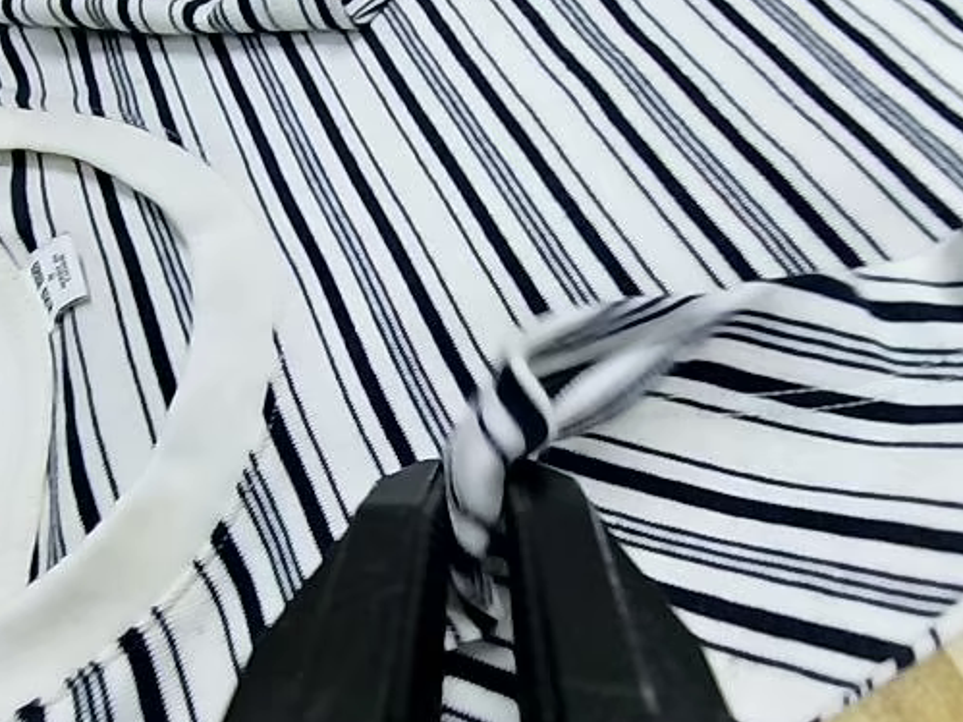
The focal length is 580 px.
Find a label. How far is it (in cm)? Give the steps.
Position in the image: (60, 286)
Endpoints: (37, 288), (80, 266)
Apparent size = √((80 - 37)² + (288 - 266)²) = 48 px
True size ≈ 1.2 cm
Depth = focal length × true size / apparent size = 580 × 1.2 / 48 = 14.5 cm
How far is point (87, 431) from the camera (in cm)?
12.3
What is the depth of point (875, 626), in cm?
8.3
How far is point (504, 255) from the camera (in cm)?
12.2
